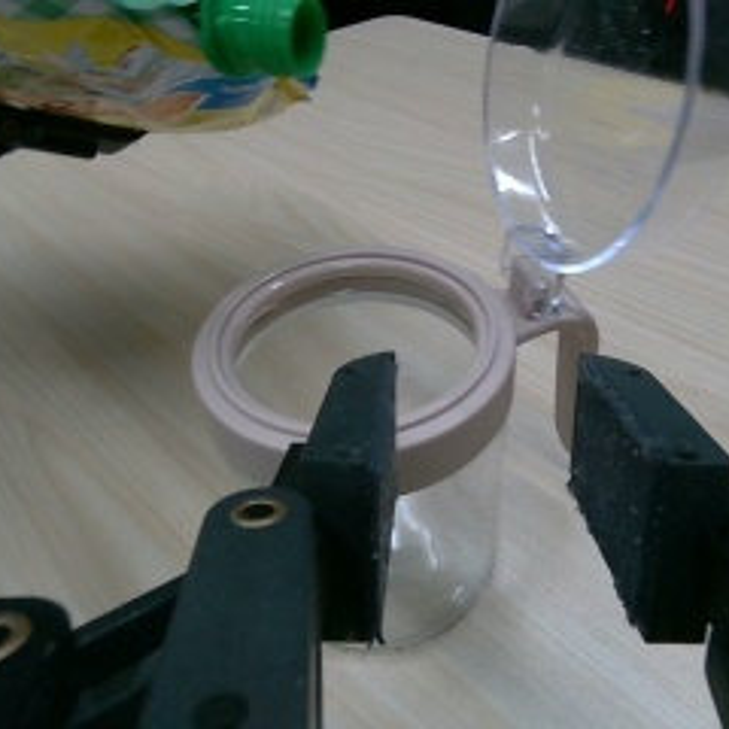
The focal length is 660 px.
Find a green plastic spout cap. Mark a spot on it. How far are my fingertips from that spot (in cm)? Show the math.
Where the fingertips would meet: pixel (482, 402), depth ~ 11.2 cm
Green plastic spout cap: pixel (259, 34), depth ~ 13.4 cm
Ahead = object depth - fingertip depth = 13.4 - 11.2 = 2.2 cm
Right of the fingertips ~ -4.4 cm
Down from the fingertips ~ -7.4 cm
Total distance = sqrt(ahead**2 + right**2 + down**2) = sqrt(2.2**2 + (-4.4)**2 + (-7.4)**2) = 8.9 cm
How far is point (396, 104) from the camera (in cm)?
51.8
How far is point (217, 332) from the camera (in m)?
0.167
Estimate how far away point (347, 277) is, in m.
0.193
